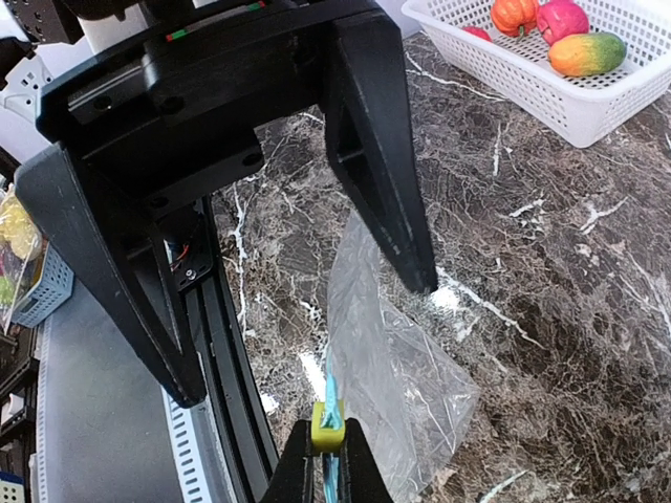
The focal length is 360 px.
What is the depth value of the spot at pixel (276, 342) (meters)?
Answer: 0.352 meters
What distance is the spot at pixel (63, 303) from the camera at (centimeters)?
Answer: 60.6 centimeters
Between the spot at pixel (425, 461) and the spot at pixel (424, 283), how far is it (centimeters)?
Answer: 21.2 centimeters
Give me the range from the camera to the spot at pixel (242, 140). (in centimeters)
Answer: 12.6 centimeters
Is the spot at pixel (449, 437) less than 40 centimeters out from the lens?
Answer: Yes
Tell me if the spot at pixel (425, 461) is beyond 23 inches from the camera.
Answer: No
